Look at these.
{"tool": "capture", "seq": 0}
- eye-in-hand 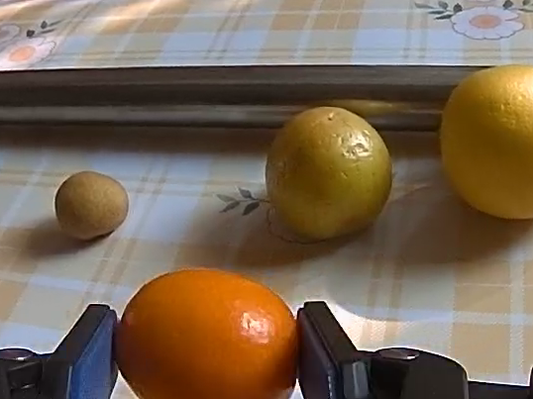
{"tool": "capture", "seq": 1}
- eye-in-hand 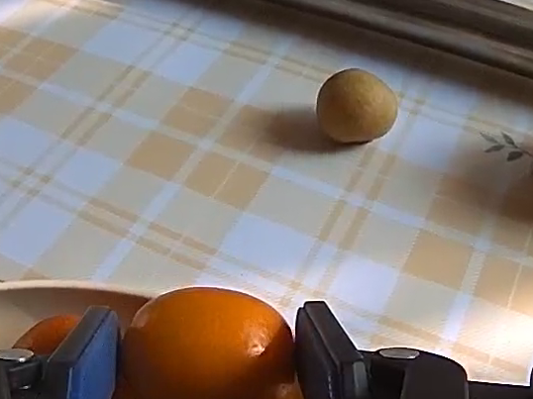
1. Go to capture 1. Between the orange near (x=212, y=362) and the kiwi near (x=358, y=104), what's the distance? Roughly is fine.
15 cm
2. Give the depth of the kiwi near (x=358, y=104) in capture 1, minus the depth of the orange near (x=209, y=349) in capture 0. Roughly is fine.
13 cm
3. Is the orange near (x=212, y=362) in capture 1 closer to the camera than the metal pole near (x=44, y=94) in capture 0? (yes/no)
Yes
